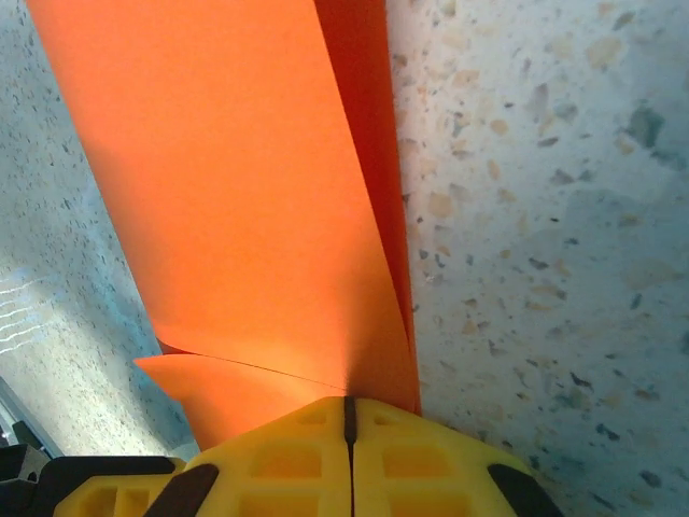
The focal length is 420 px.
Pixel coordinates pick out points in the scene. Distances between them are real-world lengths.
Distance of the spot at pixel (573, 394) relative to the spot at pixel (666, 347)?
Answer: 15 millimeters
Guess how far the spot at pixel (385, 422) is from the lens.
Answer: 78 millimeters
Which of the spot at pixel (166, 108) and the spot at pixel (666, 347) is at the greater distance from the camera?
Answer: the spot at pixel (166, 108)
Compare the depth of the spot at pixel (271, 266) and the spot at pixel (536, 29). Which is farther?
Answer: the spot at pixel (271, 266)
What is the direct line distance between the spot at pixel (536, 29) and the spot at pixel (402, 32)?
Answer: 19 millimeters
How far from the camera would you say the spot at pixel (402, 32) is?
Answer: 60 millimeters
What's the depth of the spot at pixel (573, 394) in this frame?
Answer: 61 millimeters
